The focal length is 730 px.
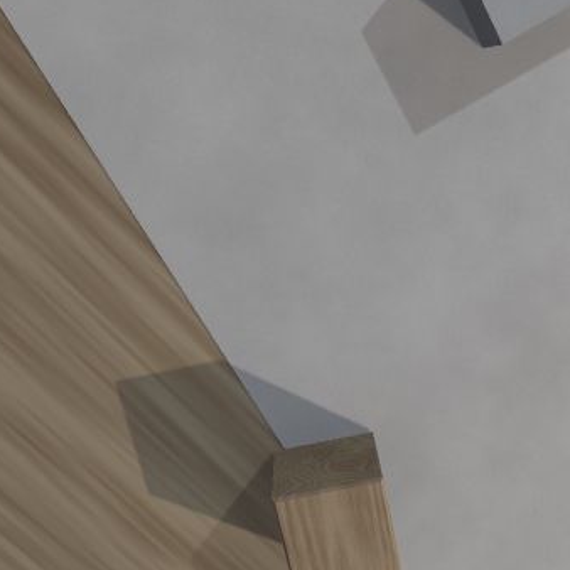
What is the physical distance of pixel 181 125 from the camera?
0.245 meters

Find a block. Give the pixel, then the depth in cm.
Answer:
(336, 521), 24.4 cm

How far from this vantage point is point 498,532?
0.933ft

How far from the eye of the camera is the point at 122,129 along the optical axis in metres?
0.245

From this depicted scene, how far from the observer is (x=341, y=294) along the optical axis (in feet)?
0.851

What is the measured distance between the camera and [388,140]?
0.245m

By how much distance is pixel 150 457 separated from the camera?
0.278 meters
